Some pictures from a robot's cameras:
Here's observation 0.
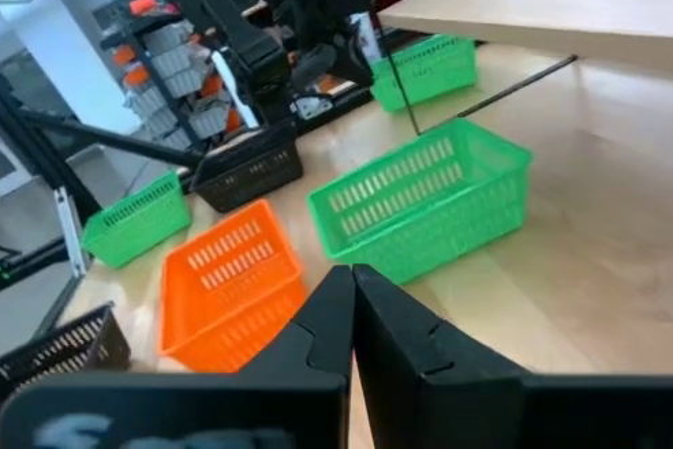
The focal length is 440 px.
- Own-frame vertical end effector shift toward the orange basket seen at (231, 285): down
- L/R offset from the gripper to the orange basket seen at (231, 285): 8.3 centimetres to the left
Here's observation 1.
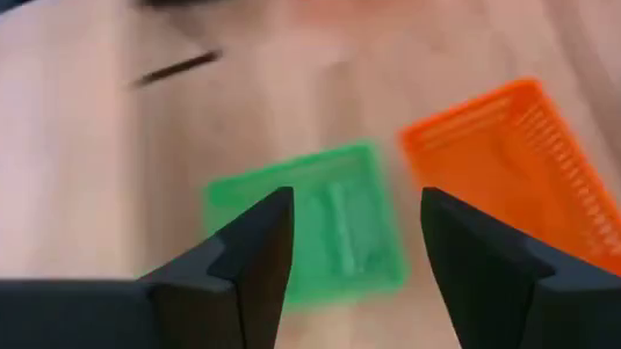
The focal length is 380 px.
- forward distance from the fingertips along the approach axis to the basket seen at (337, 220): 18.8 centimetres
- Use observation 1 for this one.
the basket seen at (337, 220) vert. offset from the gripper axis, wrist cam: 11.9 centimetres down
